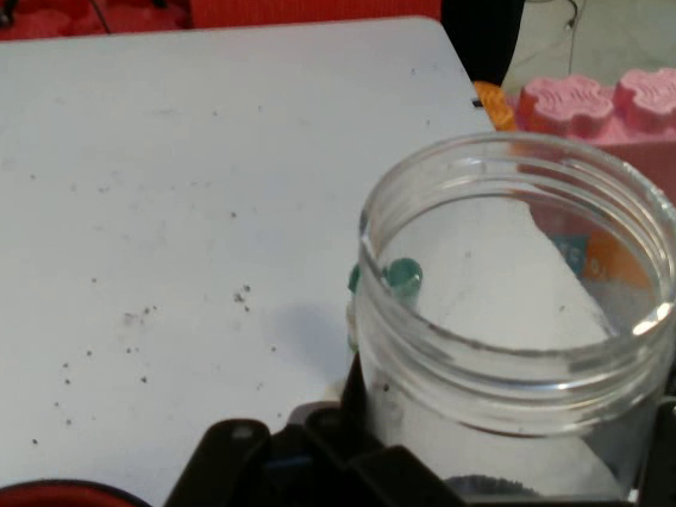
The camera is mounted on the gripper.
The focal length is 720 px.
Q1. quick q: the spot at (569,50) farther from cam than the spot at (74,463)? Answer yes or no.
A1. Yes

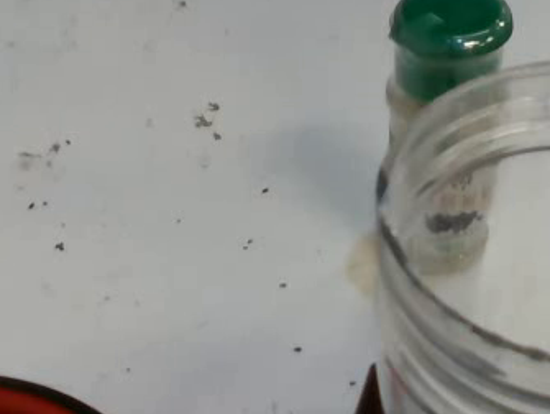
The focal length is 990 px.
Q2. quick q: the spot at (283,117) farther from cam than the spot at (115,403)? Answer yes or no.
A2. Yes

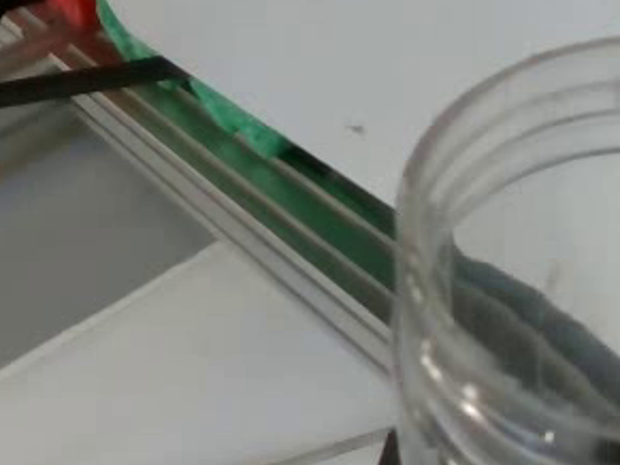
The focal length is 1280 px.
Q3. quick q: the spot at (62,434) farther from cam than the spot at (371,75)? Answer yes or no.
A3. Yes

